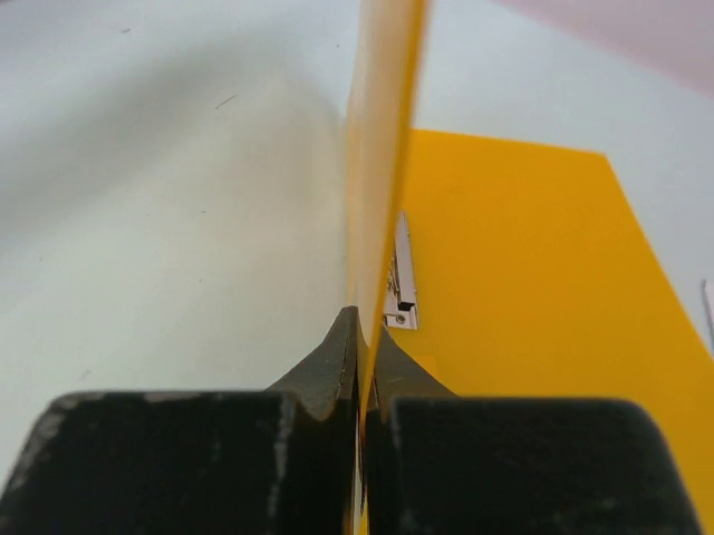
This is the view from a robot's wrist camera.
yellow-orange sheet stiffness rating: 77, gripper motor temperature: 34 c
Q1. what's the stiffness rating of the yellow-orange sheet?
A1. it's 77.

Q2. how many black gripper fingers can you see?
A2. there are two black gripper fingers.

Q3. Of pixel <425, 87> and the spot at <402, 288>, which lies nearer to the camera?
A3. The spot at <402, 288>.

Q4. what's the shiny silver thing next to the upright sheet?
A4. it looks like a metal fastener, maybe the clip part of a folder or binder.

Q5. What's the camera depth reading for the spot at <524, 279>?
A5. 302 millimetres.

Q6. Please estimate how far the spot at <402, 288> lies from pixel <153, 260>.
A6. 159 millimetres.

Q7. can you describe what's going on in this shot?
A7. a black two-fingered gripper is pinching the edge of a thin, flat sheet that looks yellow-orange along its edge. another flat yellow-orange piece lies on a white surface to the right, with a silver metal fastener showing beside the raised sheet. there are a few small dark marks on the white surface.

